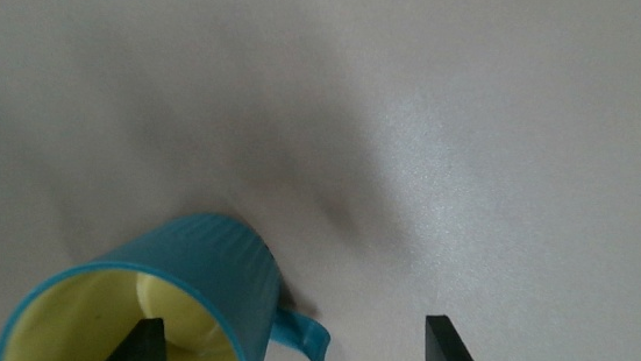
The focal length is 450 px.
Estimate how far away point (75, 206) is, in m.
0.227
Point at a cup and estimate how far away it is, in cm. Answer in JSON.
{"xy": [201, 273], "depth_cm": 16.1}
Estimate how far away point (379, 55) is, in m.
0.217
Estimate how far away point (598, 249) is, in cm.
21.9
